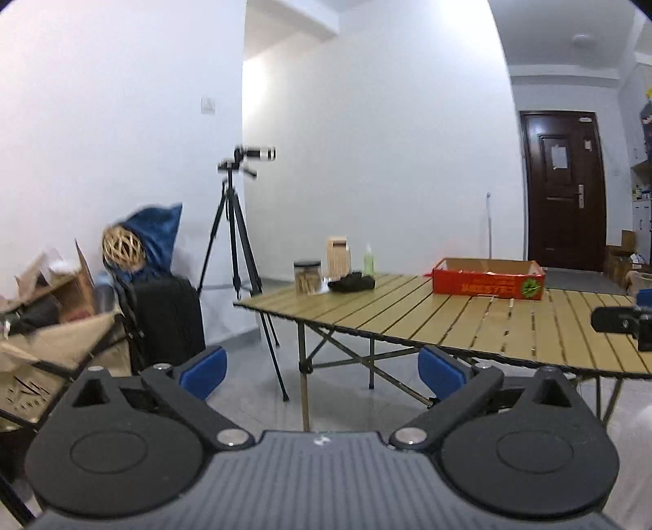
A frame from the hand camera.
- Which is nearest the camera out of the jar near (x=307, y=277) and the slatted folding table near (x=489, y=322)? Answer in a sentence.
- Between the slatted folding table near (x=489, y=322) and the jar near (x=307, y=277), the nearer to the camera turns out to be the slatted folding table.
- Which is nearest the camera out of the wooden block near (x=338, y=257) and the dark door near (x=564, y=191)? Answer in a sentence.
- Between the dark door near (x=564, y=191) and the wooden block near (x=338, y=257), the nearer to the camera turns out to be the wooden block.
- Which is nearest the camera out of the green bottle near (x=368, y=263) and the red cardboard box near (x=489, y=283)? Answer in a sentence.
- Between the red cardboard box near (x=489, y=283) and the green bottle near (x=368, y=263), the nearer to the camera turns out to be the red cardboard box.
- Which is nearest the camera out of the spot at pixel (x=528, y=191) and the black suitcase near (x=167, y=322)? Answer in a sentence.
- Between the black suitcase near (x=167, y=322) and the spot at pixel (x=528, y=191), the nearer to the camera turns out to be the black suitcase near (x=167, y=322).
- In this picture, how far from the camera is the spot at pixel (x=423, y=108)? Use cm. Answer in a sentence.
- Measured from the camera, the spot at pixel (x=423, y=108) is 188.3 cm away.
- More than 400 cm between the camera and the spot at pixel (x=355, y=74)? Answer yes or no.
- No
